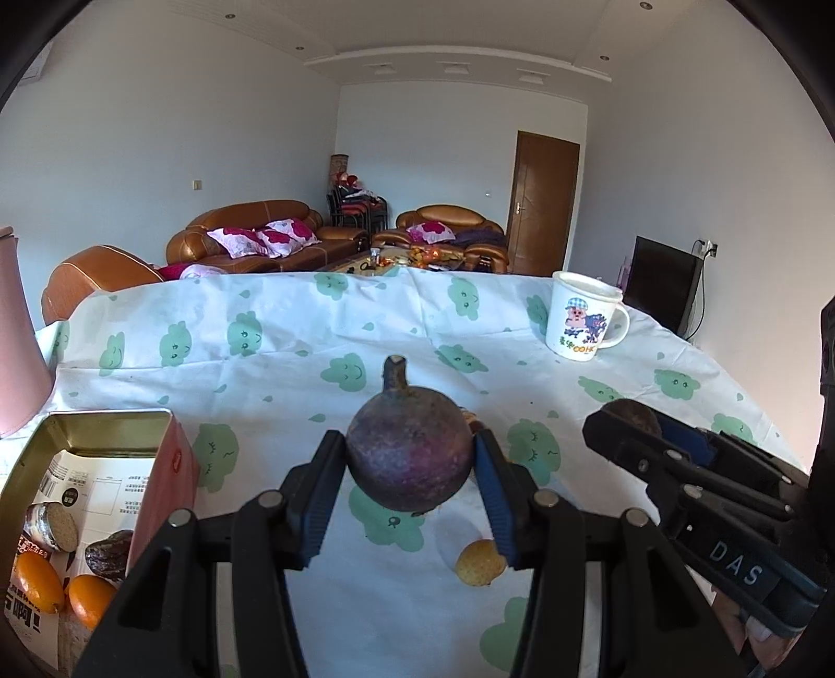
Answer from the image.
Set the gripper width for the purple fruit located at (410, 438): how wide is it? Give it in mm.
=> 44 millimeters
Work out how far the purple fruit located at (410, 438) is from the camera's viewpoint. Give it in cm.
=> 9.8 centimeters
